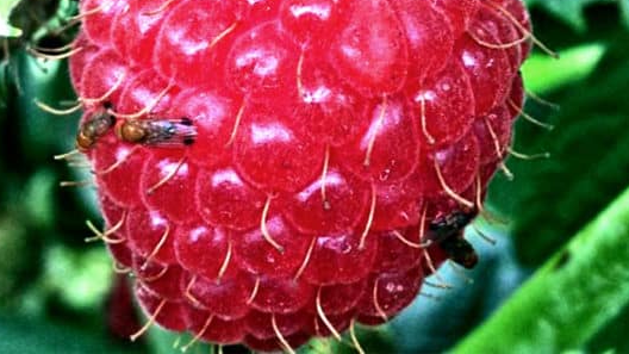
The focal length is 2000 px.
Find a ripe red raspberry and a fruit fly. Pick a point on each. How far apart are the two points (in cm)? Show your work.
Ripe red raspberry: at (292, 117), depth: about 8.6 cm
Fruit fly: at (156, 131), depth: about 8.7 cm
Offset across the image: about 0.6 cm
Depth offset = 8.7 - 8.6 = 0.1 cm
Distance = sqrt(offset across the image^2 + depth offset^2) = sqrt(0.6^2 + 0.1^2) = 0.6 cm
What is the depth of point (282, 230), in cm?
8.8
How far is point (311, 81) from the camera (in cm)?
8.6
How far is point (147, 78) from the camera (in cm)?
9.0
